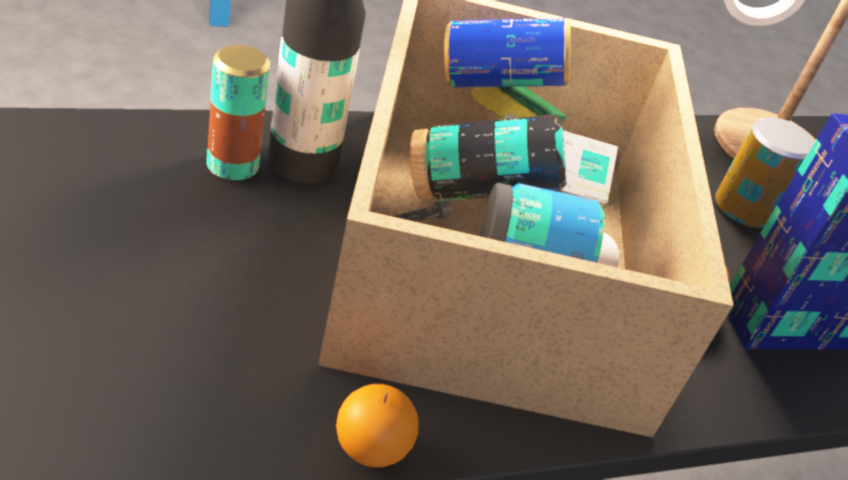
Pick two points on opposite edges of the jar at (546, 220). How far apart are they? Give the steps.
Actual size ~ 10.2 cm
Opposite edges: (486, 207), (603, 233)
Apparent size = sqrt((603 - 486)**2 + (233 - 207)**2) = 120 px
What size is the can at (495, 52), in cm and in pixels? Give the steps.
Actual size ~ 12.1 cm
Opposite edges: (444, 54), (569, 51)
Apparent size = sqrt((569 - 444)**2 + (54 - 51)**2) = 125 px
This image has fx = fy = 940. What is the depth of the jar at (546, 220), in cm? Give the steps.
Depth = focal length * actual size / apparent size = 940 * 10.2 / 120 = 79.9 cm
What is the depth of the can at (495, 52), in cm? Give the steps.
Depth = focal length * actual size / apparent size = 940 * 12.1 / 125 = 91.0 cm
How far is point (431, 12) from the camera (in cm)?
100.6
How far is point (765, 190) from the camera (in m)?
1.05
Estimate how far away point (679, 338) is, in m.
0.74
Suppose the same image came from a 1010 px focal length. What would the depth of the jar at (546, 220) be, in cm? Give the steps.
Depth = focal length * actual size / apparent size = 1010 * 10.2 / 120 = 85.8 cm
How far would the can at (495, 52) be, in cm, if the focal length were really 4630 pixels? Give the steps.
Depth = focal length * actual size / apparent size = 4630 * 12.1 / 125 = 448.2 cm
